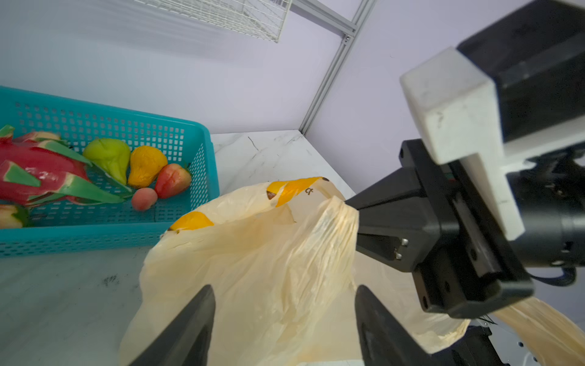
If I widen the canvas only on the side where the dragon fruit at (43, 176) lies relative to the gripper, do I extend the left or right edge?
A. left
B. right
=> A. left
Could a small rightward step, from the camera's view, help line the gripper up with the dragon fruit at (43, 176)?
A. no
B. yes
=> A. no
